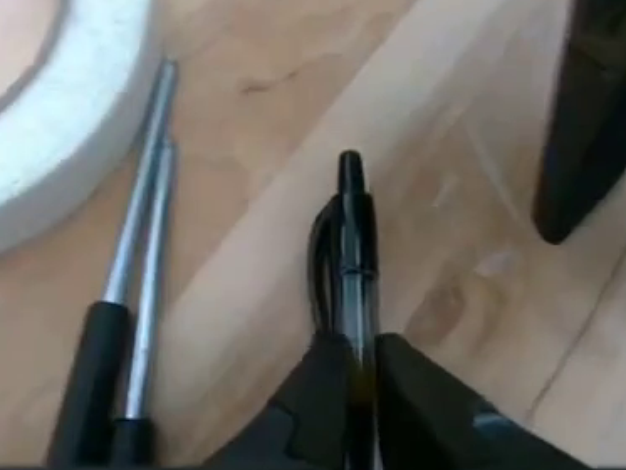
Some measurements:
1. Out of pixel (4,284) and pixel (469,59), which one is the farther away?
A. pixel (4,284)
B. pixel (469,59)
B
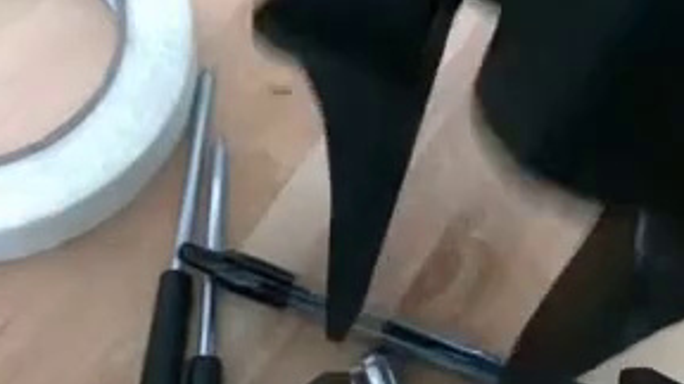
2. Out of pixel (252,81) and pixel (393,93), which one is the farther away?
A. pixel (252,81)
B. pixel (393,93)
A
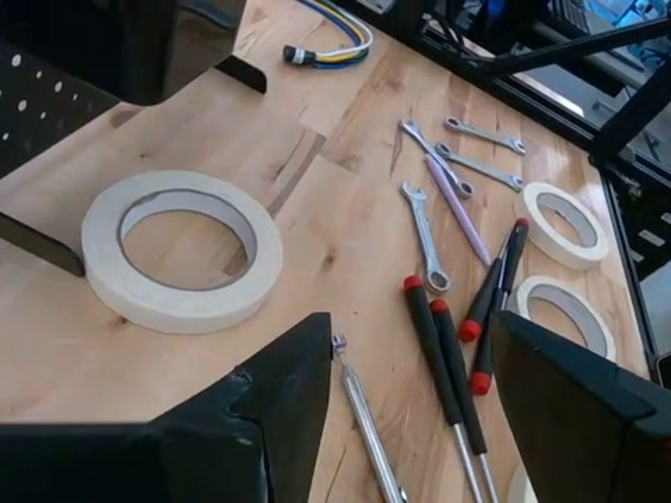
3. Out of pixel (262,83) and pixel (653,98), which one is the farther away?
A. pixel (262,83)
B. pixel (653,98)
B
